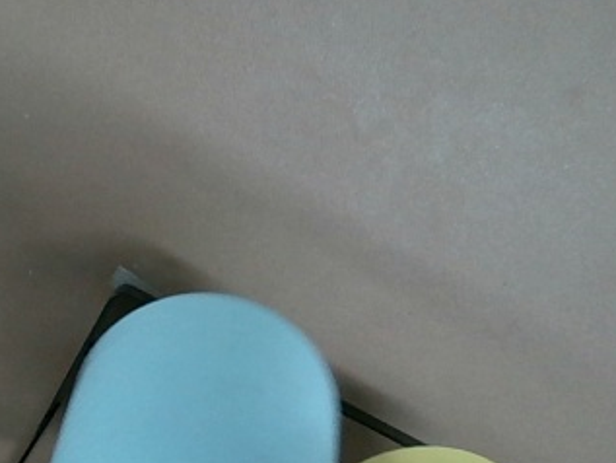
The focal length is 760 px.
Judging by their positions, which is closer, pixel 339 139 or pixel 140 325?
pixel 140 325

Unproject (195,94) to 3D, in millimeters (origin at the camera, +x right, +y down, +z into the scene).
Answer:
(-42, -50, 277)

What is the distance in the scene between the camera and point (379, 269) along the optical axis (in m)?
0.30

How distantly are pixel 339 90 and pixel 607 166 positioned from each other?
4.17 inches

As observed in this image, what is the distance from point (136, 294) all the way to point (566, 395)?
0.18m

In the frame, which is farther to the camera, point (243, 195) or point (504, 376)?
point (504, 376)

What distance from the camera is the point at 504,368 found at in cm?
30.8

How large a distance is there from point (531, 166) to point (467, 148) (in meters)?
0.03

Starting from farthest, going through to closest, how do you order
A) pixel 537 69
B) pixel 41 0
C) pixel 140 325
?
pixel 537 69 > pixel 41 0 > pixel 140 325

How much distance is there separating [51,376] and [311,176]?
128 millimetres

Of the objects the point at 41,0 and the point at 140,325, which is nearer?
the point at 140,325

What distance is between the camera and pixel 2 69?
26.8 cm

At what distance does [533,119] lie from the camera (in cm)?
29.5

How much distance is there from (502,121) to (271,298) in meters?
0.11

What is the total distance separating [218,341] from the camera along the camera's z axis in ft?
0.60

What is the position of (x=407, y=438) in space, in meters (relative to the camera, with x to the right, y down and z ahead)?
(0.039, 0.083, 0.305)

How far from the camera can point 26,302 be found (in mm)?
280

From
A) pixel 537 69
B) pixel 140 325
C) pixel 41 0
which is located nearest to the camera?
pixel 140 325

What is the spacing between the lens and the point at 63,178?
0.28m

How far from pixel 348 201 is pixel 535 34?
90mm

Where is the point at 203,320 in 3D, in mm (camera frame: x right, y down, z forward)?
(-27, 23, 191)

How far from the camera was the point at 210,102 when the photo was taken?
27.8 cm

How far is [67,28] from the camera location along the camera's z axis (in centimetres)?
26.8
